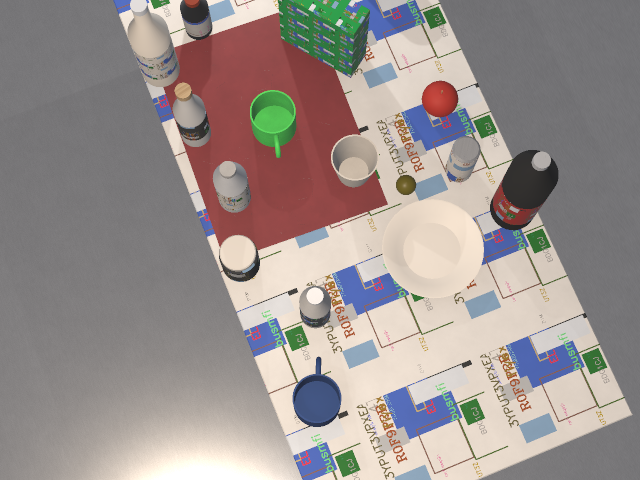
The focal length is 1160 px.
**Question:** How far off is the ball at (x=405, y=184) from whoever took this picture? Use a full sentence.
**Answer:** The ball at (x=405, y=184) lies at roughly 2.24 meters from the camera.

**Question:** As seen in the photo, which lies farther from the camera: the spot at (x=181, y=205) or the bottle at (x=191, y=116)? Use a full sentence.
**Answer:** Measured from the camera, the farther of the spot at (x=181, y=205) and the bottle at (x=191, y=116) is the spot at (x=181, y=205).

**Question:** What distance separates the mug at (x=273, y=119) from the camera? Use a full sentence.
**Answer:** The depth of the mug at (x=273, y=119) is 2.31 meters.

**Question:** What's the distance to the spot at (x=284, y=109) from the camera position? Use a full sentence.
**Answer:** Looking through the camera, the spot at (x=284, y=109) is about 2.31 meters away.

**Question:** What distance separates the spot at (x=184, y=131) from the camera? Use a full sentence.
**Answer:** The distance between the camera and the spot at (x=184, y=131) comes out to 2.22 meters.

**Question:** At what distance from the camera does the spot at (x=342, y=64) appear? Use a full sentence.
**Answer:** From the lens, the spot at (x=342, y=64) is about 2.29 meters away.

